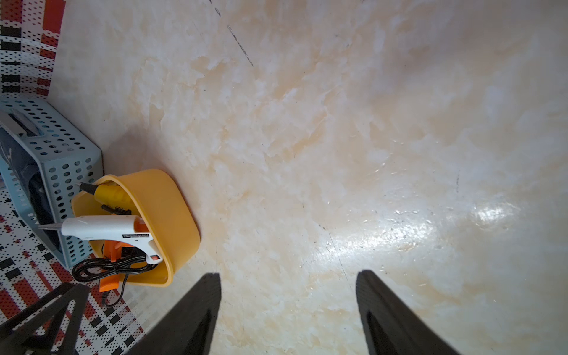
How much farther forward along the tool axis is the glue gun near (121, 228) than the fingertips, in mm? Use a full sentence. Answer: The remaining forward travel before the fingers are even with the glue gun near (121, 228) is 149 mm.
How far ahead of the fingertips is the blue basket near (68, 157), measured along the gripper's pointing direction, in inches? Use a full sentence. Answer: The forward offset of the blue basket near (68, 157) from the gripper's fingertips along the approach axis is 9.6 in.
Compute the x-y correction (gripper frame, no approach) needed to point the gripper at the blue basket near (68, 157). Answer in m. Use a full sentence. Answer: The gripper should go 0.364 m to the left and 0.035 m down.
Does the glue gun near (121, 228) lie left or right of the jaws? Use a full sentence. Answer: From the hand's current position, the glue gun near (121, 228) is to the left.
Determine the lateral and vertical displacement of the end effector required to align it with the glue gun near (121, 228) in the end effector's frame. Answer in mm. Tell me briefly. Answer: It's 227 mm to the left and 95 mm down.
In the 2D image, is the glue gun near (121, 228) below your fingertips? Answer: No.
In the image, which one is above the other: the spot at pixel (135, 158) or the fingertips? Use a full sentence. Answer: The spot at pixel (135, 158) appears above the fingertips in the image.
